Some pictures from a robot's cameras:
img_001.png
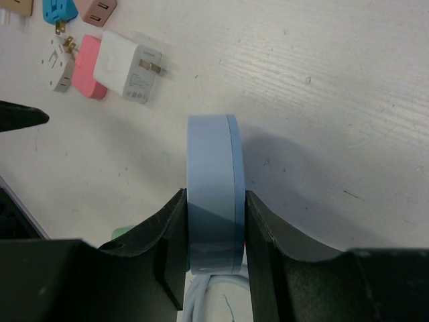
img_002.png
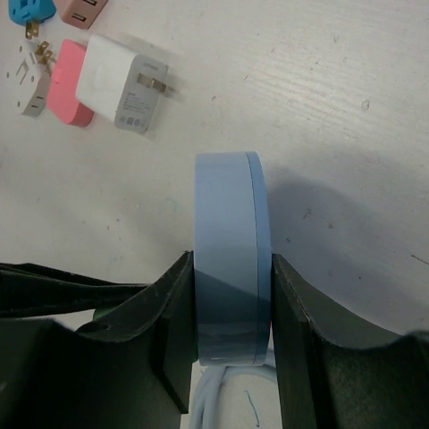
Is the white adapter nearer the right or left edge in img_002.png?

Left.

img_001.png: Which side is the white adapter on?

Left.

